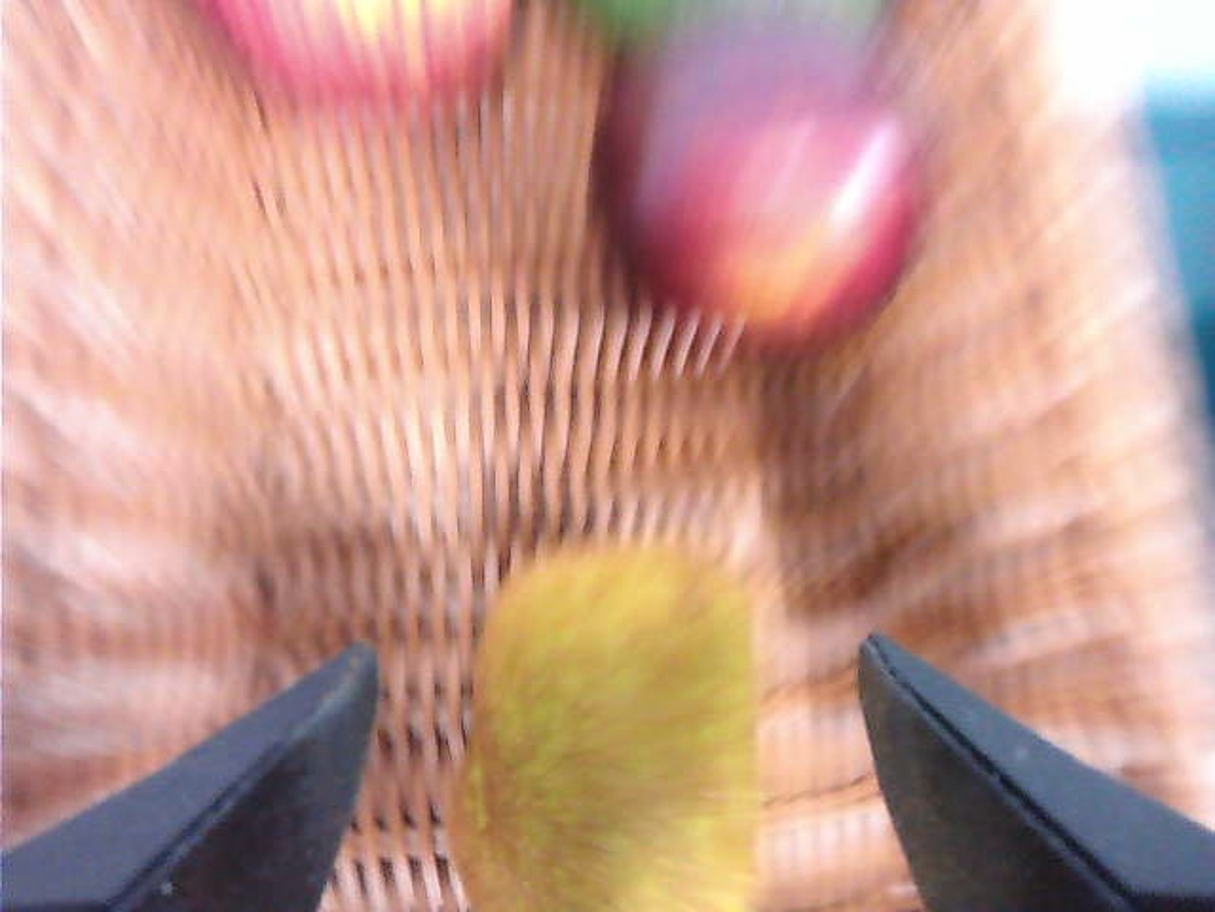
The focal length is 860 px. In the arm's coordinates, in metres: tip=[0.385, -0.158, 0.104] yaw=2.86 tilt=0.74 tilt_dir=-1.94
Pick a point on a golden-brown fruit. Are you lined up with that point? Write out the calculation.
Golden-brown fruit: at (612, 730)
Going straight down, the gripper lands at: (621, 677)
Offset right in the picture: about -0.002 m
Offset up in the picture: about -0.008 m
Picture right, in the arm's axes = (cos(yaw), sin(yaw)) = (cos(2.86), sin(2.86)) = (-0.961, 0.278)
Picture up, in the arm's axes = (-sin(yaw), cos(yaw)) = (-0.278, -0.961)
Move = offset right * picture right + offset up * picture up = -0.002 * (-0.961, 0.278) + (-0.008) * (-0.278, -0.961) = (0.004, 0.007) m
New position = tip + move = (0.385, -0.158) + (0.004, 0.007) = (0.389, -0.151) m
Distance to move = sqrt(0.004^2 + 0.007^2) = 0.008 m
Lined up (within 0.02 m)? 0.008 < 0.02, so yes
